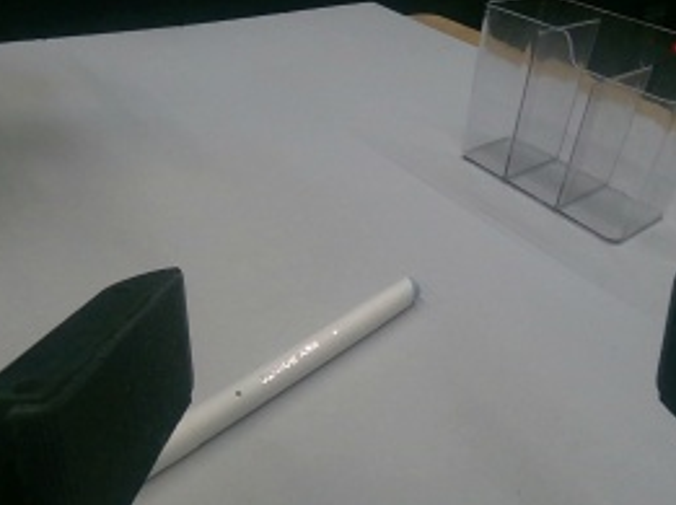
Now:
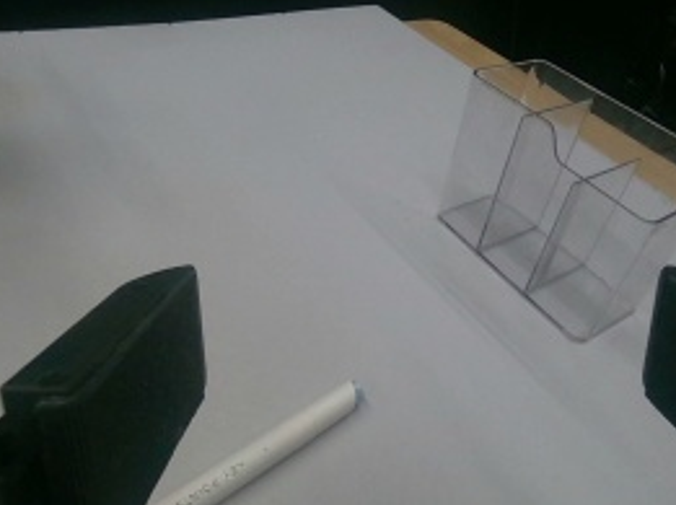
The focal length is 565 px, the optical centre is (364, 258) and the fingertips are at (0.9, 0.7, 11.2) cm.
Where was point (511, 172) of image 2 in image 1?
[525, 117]
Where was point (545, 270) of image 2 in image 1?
[571, 190]
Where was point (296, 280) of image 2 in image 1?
[337, 211]
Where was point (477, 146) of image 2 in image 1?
[489, 102]
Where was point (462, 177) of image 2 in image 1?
[479, 125]
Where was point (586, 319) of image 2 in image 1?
[619, 225]
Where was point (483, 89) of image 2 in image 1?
[497, 20]
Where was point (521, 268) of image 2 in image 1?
[548, 189]
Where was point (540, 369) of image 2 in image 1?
[581, 268]
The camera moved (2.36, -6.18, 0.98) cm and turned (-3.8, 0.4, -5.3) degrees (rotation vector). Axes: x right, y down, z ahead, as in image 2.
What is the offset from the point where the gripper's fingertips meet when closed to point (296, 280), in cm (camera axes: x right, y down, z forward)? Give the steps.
In image 1: (337, 211)
Lens distortion: small
With the camera's turn undone = (337, 211) rotated by (3.8, -0.4, 5.3) degrees = (339, 171)
Disparity in y = 171 - 280 = -109 px
Pixels from centre = 171 - 258 = -87 px
Depth = (focal length · move down - pixels from centre · move ahead) / disparity = (565 · (-6.18) - (-87) · 0.98) / (-109) = (-3491.7 - (-85.26)) / (-109) = -3406.44 / (-109) = 31.3 cm
Right of the camera = (x - centre x) · depth / focal length = (296 - 364) · 31.3 / 565 = -3.8 cm
Down from the camera = (y - centre y) · depth / focal length = (280 - 258) · 31.3 / 565 = 1.2 cm
From the fingertips = (right, down, depth) - fingertips = (-3.8, 1.2, 31.3) - (0.9, 0.7, 11.2) = (-4.7, 0.5, 20.1) cm
If I closed now, would that point be between the fingertips? no
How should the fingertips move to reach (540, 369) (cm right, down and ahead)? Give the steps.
In image 1: (581, 268)
Lens distortion: small
With the camera's turn undone = (581, 268) rotated by (3.8, -0.4, 5.3) degrees = (576, 250)
Disparity in y = 250 - 369 = -119 px
Pixels from centre = 250 - 258 = -8 px
Depth = (focal length · move down - pixels from centre · move ahead) / disparity = (565 · (-6.18) - (-8) · 0.98) / (-119) = (-3491.7 - (-7.84)) / (-119) = -3483.86 / (-119) = 29.3 cm
Right of the camera = (x - centre x) · depth / focal length = (540 - 364) · 29.3 / 565 = 9.1 cm
Down from the camera = (y - centre y) · depth / focal length = (369 - 258) · 29.3 / 565 = 5.8 cm
From the fingertips = (right, down, depth) - fingertips = (9.1, 5.8, 29.3) - (0.9, 0.7, 11.2) = (8.2, 5.1, 18.1) cm
If I closed now, would that point be between the fingertips? no
